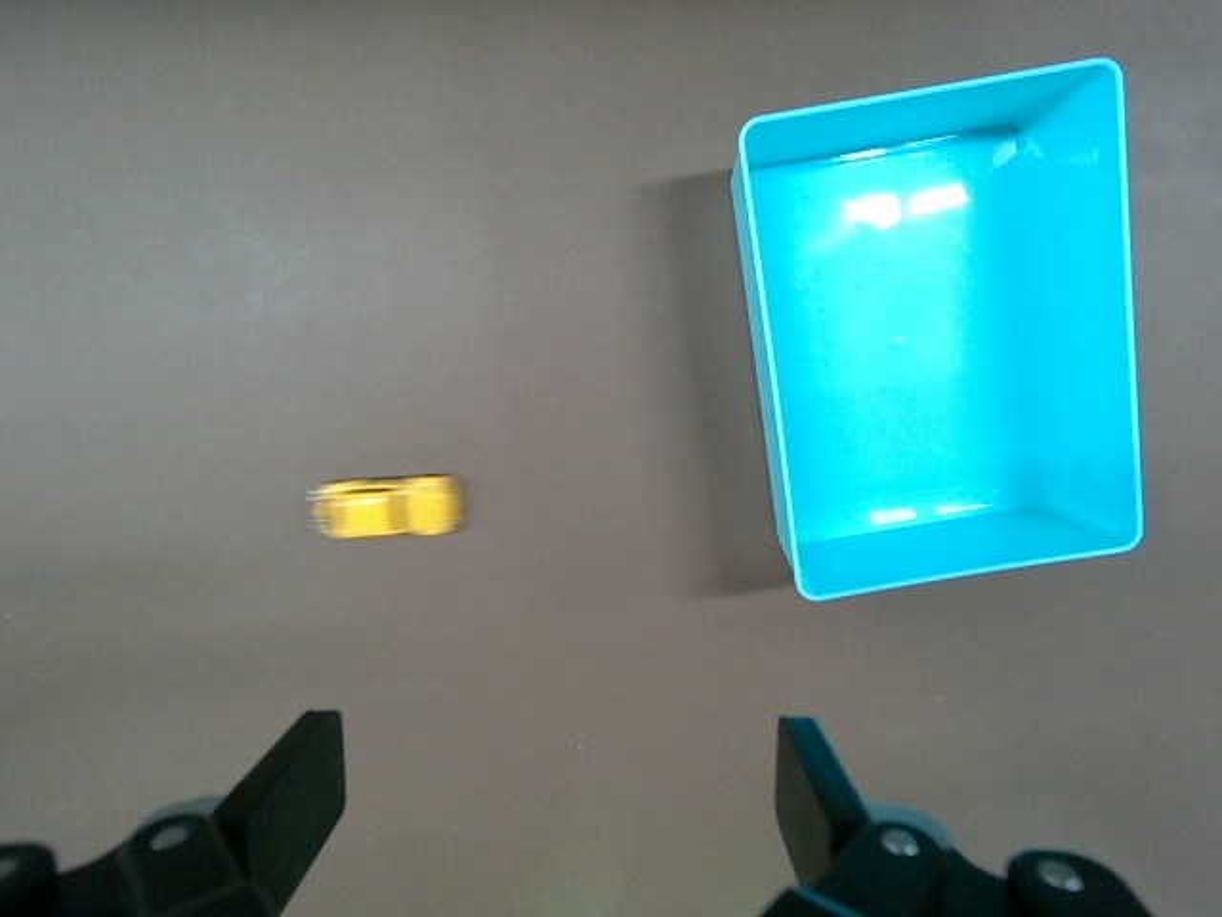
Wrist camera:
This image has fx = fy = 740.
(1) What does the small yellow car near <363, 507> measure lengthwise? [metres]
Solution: around 0.124 m
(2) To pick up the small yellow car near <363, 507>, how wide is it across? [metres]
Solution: Roughly 0.047 m.
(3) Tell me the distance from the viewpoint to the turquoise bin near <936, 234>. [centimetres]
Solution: 57.6 cm, roughly.
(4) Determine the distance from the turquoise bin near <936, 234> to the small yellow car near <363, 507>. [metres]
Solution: They're about 0.503 m apart.
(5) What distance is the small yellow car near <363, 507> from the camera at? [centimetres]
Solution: About 59.3 cm.
